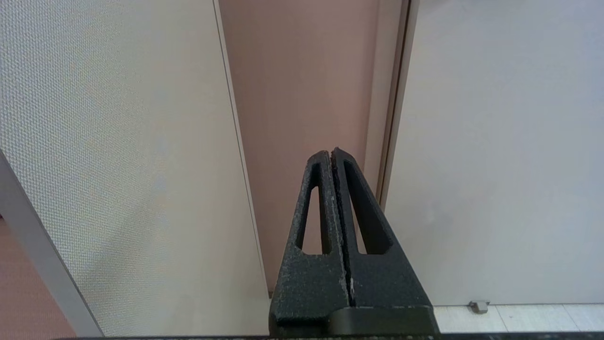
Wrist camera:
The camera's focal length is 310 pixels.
> Find the real distance, not the image one, between pixel [537, 290] and pixel [238, 34]. Tell me briefly.
Around 948 millimetres, point to point.
> closest to cam between pixel [537, 290] and pixel [317, 71]? Tell me briefly.
Looks like pixel [317, 71].
> Give me the depth of pixel [238, 34]. Tell me briefly.
The camera is 543 millimetres from pixel [238, 34].
> Depth of pixel [292, 30] from the viewer? Tell me briefly.
Looks like 540 millimetres.
